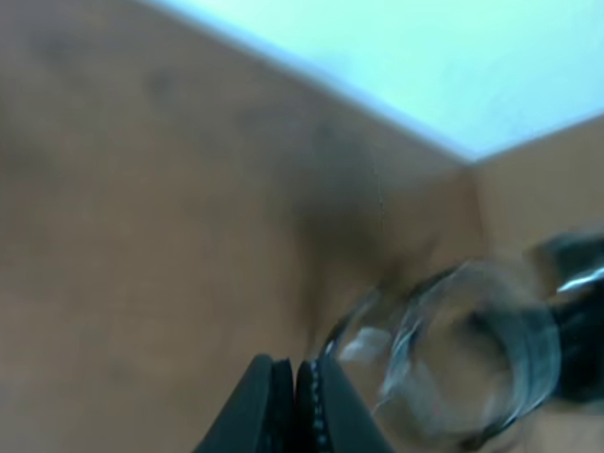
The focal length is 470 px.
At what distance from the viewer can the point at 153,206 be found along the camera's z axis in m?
0.383

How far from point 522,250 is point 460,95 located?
1.260 feet

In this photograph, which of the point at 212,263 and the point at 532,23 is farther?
the point at 532,23

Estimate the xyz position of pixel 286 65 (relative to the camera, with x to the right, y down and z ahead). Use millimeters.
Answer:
(-20, -203, 584)

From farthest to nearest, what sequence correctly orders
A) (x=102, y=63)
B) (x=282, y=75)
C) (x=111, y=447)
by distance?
(x=282, y=75), (x=102, y=63), (x=111, y=447)

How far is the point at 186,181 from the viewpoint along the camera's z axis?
415 millimetres

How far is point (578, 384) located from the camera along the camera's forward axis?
30.3cm

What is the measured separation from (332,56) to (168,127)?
27.0 cm

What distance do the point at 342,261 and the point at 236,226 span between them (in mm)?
167

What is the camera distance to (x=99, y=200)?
0.348m

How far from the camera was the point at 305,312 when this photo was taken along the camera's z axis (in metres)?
0.491

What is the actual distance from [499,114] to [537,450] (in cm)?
62.0

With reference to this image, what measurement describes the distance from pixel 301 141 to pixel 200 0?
19.1 centimetres

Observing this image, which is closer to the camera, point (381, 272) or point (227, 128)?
point (227, 128)

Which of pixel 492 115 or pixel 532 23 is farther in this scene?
pixel 492 115

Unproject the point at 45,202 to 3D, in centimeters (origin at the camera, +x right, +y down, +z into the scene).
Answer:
(-17.7, -1.7, 31.8)

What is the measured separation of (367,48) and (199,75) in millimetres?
235

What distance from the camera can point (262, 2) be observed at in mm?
480

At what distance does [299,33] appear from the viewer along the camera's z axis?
21.21 inches

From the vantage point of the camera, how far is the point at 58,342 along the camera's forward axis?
30.1 cm

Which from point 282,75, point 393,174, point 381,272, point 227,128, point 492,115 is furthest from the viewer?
point 492,115

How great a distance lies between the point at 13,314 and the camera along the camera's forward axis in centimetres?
28.6

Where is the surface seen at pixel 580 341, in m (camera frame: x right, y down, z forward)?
(0.184, 0.076, 0.311)
